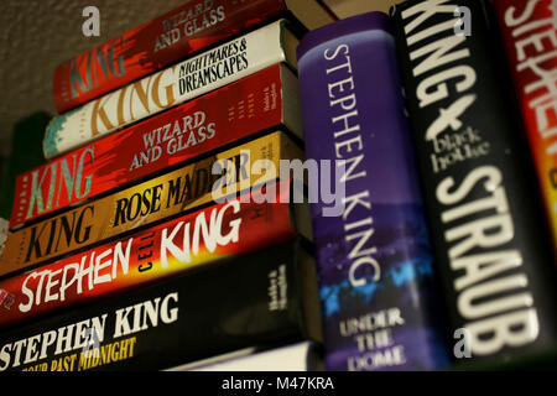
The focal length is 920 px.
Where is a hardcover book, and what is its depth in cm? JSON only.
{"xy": [374, 203], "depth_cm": 57.8}
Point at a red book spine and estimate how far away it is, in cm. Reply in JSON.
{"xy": [151, 146], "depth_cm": 70.9}
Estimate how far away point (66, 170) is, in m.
0.757
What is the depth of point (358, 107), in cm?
61.1
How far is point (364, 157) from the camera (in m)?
0.593
